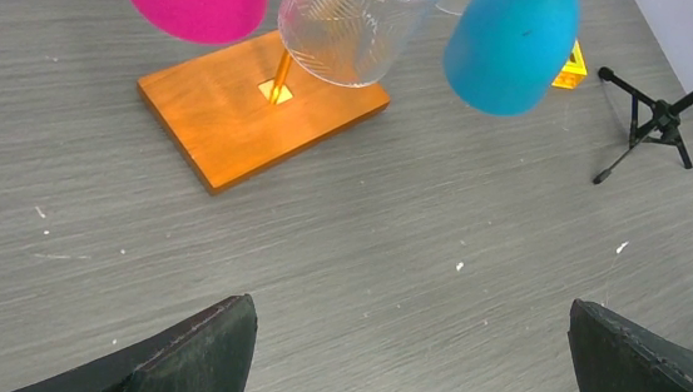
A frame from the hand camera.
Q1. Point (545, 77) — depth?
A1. about 34.9 cm

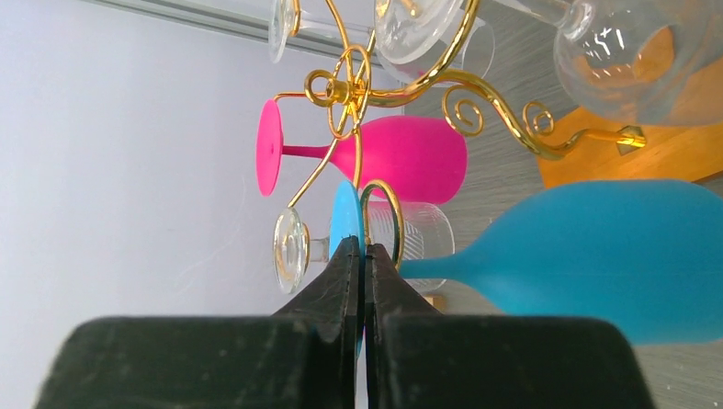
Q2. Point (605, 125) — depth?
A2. about 39.5 cm

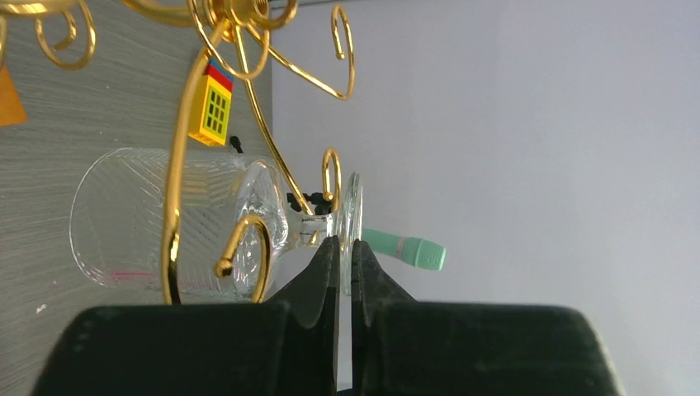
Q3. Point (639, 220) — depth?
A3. about 68.9 cm

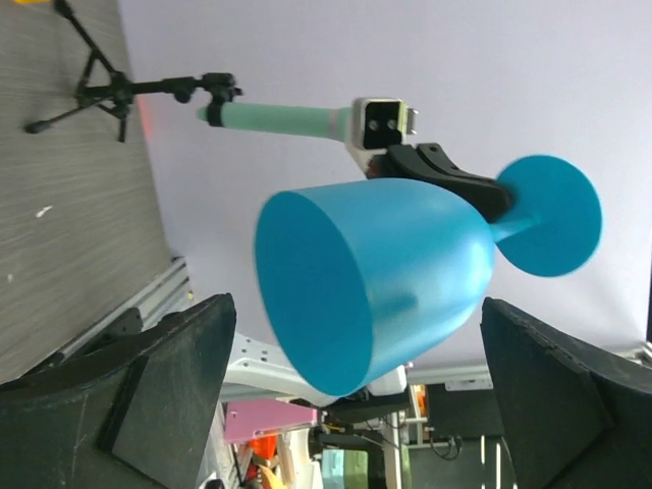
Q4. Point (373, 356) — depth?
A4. about 14.0 cm

